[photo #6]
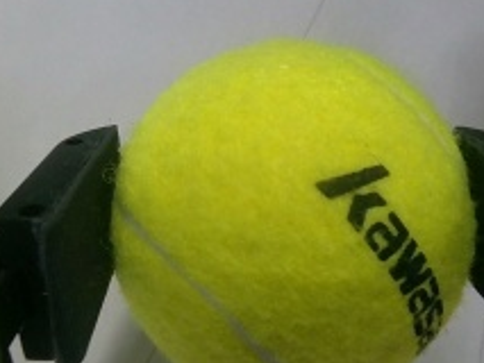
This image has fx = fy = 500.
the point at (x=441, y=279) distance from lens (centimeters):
7
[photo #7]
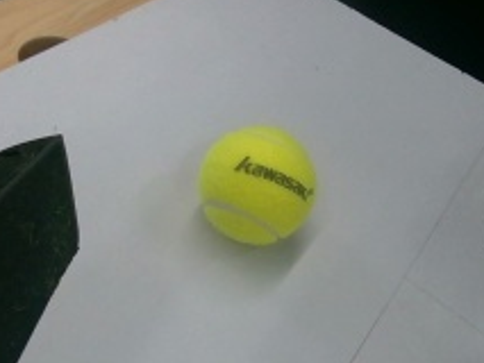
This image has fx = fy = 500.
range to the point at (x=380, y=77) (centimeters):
43
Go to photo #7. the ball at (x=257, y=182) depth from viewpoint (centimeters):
25
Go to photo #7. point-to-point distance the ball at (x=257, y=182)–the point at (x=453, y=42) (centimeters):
92
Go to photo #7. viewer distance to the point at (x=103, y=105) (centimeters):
35
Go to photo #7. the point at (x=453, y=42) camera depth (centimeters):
102
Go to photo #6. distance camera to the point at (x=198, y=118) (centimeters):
7
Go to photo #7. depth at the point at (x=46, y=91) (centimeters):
35
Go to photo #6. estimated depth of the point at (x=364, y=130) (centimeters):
6
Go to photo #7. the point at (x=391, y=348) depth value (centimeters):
27
